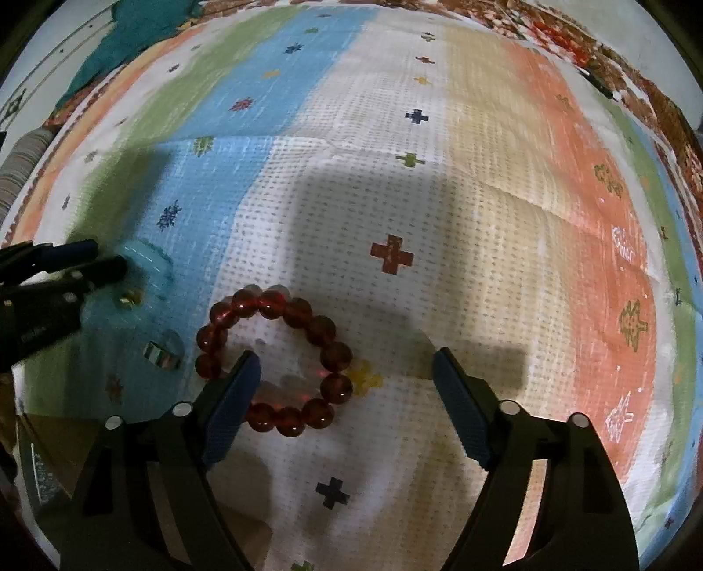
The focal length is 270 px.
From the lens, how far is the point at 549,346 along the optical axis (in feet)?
0.364

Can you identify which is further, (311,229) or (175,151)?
(175,151)

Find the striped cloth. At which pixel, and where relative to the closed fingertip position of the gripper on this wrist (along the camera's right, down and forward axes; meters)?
(505, 185), offset (0.093, -0.099, 0.009)

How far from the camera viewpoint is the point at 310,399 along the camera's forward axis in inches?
4.27

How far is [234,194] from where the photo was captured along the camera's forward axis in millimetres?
140

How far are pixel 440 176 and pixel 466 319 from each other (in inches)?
3.18

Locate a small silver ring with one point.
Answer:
(162, 355)

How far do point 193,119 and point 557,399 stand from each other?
0.328 m

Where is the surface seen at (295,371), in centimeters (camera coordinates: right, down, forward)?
(-2.4, 3.7, 11.2)

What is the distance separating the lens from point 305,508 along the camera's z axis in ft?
0.303

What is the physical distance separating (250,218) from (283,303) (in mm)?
52

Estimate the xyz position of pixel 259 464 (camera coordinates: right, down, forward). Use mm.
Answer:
(-42, 82, 101)

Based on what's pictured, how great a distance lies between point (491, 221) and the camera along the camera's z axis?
13.0 centimetres

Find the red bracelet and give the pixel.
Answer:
(275, 359)

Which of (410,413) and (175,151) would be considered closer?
(410,413)

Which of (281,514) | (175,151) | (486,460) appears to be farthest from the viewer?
(175,151)

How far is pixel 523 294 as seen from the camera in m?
0.119

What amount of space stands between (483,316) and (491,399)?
0.163 feet

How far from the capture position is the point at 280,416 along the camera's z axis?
10.3 centimetres

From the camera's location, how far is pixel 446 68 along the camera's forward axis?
0.185 meters
